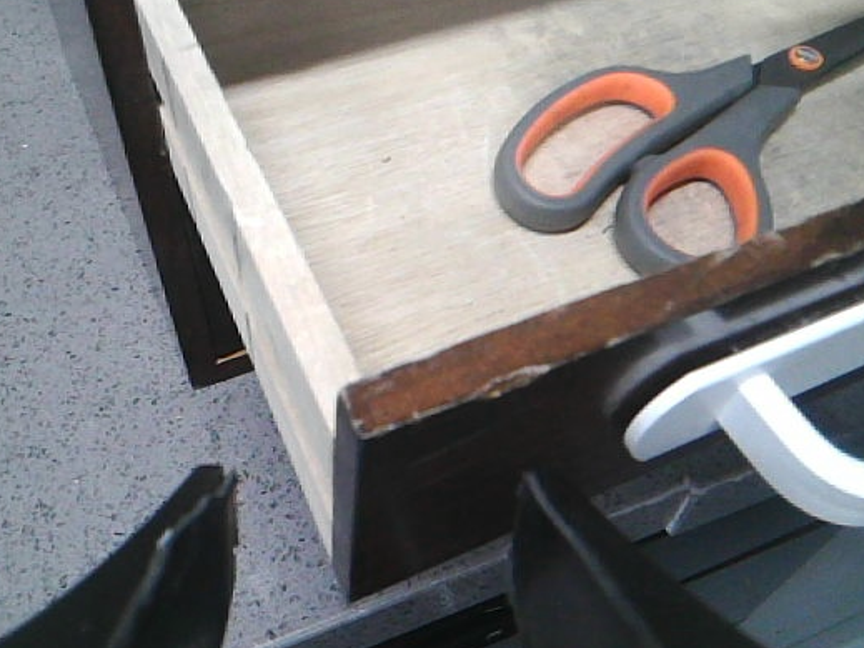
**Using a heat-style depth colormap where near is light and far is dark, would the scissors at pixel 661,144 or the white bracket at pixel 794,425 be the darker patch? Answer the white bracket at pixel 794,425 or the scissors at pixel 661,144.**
The scissors.

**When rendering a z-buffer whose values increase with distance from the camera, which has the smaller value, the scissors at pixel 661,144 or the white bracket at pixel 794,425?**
The white bracket.

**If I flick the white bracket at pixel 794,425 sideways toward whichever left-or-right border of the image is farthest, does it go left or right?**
Left.

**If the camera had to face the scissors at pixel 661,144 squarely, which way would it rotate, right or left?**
Right.

